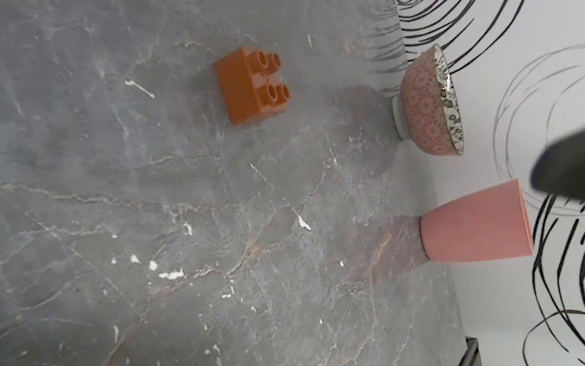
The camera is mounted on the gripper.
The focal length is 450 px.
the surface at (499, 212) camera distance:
48.6 cm
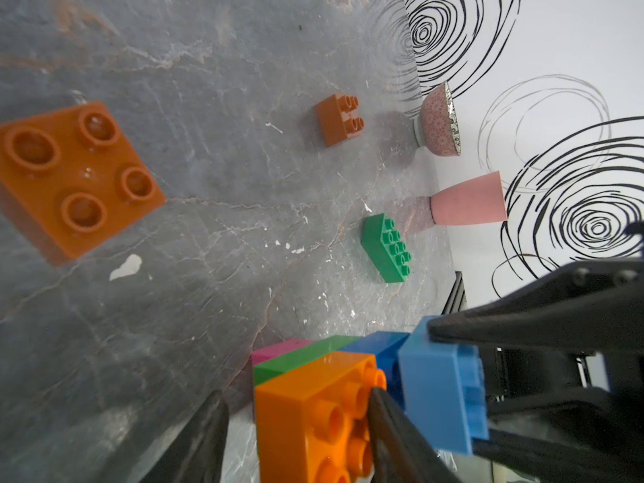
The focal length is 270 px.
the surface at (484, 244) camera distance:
64.3 cm
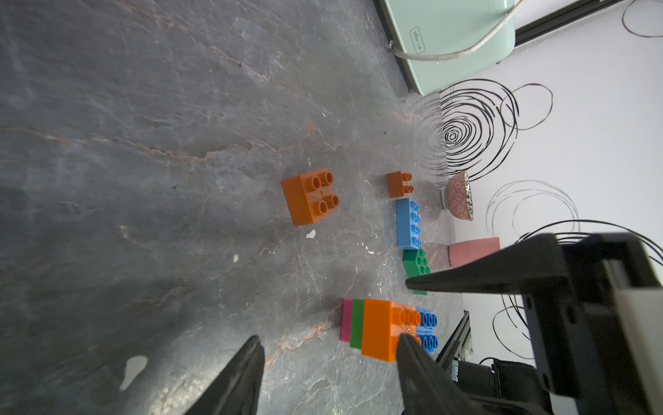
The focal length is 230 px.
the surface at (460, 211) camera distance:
53.9 cm
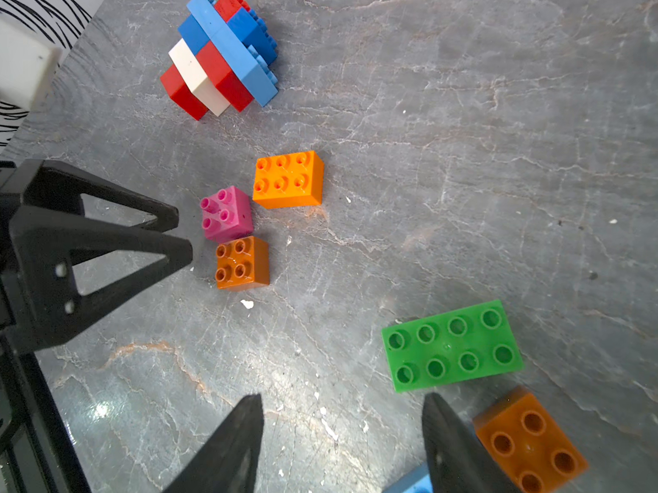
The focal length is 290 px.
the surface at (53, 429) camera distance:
26.6 cm
